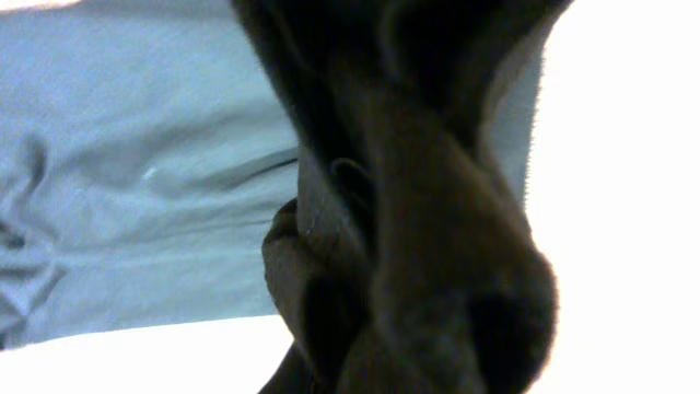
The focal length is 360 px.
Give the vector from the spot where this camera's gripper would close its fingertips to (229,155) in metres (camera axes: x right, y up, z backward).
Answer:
(-0.061, 0.055, -0.090)

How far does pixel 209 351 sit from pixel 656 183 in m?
0.283

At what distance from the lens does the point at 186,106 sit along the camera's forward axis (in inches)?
7.00

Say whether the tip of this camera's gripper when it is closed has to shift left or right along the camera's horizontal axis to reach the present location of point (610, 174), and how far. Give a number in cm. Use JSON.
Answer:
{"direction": "right", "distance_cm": 11.7}

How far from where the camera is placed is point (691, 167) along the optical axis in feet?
0.488

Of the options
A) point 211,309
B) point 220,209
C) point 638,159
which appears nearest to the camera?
point 638,159

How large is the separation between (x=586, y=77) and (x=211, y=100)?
16.6 cm

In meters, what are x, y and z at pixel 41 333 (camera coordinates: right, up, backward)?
(-0.249, -0.112, -0.286)

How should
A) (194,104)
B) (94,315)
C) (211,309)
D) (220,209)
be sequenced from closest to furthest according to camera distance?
(194,104) → (220,209) → (211,309) → (94,315)

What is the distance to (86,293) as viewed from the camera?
10.02 inches

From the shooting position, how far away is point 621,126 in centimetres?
14.7

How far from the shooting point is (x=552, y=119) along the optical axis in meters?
0.151

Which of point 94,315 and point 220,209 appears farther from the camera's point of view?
point 94,315

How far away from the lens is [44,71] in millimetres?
184

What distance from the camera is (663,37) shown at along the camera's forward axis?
0.132 metres

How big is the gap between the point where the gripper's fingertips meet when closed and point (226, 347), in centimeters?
19.2

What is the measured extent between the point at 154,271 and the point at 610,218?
0.858ft

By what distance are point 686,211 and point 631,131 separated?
4.7 centimetres

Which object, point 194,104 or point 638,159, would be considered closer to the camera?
point 638,159

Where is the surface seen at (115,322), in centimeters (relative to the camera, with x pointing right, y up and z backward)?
(-17.3, -9.5, -26.3)

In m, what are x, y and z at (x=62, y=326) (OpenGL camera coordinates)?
(-0.224, -0.104, -0.277)

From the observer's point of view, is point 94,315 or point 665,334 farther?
point 94,315

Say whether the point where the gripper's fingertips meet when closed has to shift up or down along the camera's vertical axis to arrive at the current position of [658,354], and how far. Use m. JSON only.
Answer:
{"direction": "down", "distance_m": 0.051}

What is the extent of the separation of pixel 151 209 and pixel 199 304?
0.074 metres

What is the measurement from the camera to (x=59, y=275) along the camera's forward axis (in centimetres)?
25.2

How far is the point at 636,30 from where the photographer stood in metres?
0.132

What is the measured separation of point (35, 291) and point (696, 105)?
40.6cm
